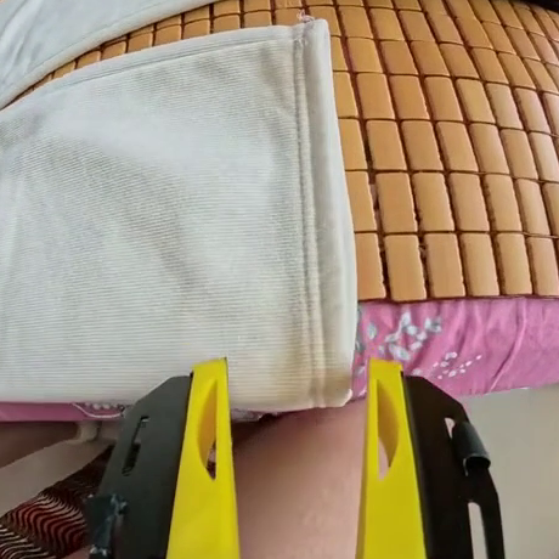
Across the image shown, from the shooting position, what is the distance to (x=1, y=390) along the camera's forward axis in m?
0.197

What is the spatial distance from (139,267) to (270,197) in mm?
86

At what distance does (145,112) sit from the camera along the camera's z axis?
21.1 cm

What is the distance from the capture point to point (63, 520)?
34.2 centimetres

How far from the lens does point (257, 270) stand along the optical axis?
19.0 cm

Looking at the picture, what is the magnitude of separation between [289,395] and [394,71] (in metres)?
0.232

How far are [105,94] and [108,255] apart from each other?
12.3 cm

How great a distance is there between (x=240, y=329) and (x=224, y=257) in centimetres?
4.2

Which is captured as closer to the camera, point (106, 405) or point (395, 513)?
point (395, 513)

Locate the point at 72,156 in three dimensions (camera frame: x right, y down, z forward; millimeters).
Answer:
(-142, -92, 211)

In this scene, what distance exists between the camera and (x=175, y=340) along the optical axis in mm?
187

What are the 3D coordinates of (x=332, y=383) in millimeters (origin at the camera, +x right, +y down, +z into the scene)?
(28, 55, 175)

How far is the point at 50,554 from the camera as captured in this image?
26.8 centimetres

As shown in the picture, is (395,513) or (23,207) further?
(23,207)

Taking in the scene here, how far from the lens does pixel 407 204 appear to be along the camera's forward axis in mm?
199

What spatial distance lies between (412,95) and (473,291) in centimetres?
14.0

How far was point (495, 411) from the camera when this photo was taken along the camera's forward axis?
0.668 m

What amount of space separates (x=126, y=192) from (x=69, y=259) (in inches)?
2.20

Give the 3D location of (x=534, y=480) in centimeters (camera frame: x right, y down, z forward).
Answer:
(67.7, 48.8, 62.3)

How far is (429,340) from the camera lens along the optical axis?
0.190m

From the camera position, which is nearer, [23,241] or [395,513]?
[395,513]
